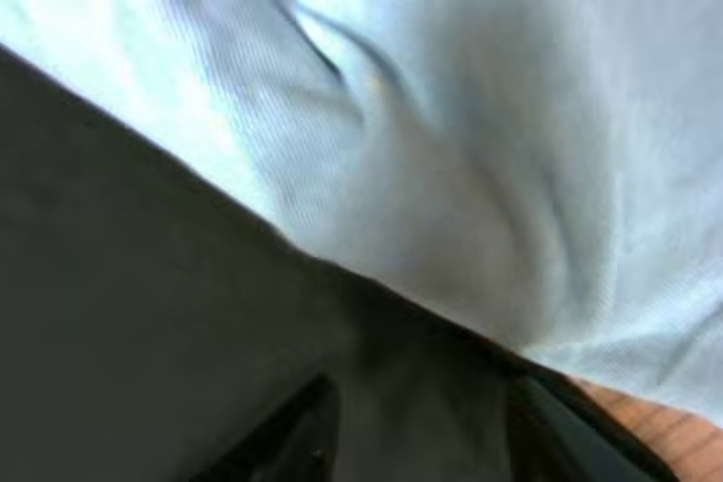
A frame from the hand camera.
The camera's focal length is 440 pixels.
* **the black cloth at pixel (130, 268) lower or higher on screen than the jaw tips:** higher
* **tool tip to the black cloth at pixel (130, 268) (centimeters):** 8.4
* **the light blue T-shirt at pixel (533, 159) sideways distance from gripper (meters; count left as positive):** -0.020
